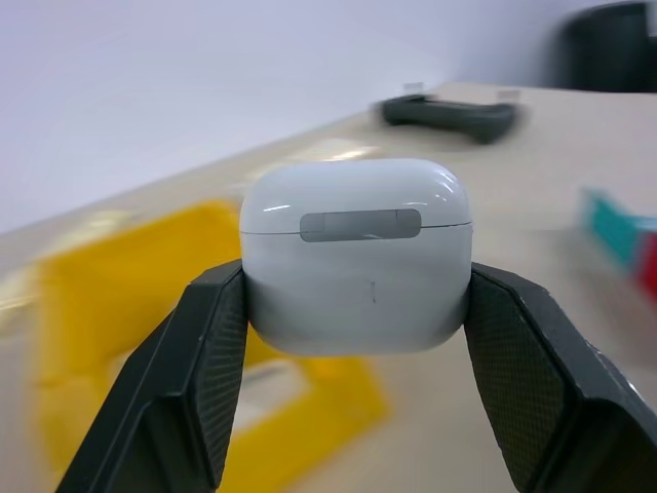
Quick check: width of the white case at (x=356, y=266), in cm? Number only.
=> 5
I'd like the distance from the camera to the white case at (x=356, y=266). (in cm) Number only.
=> 9
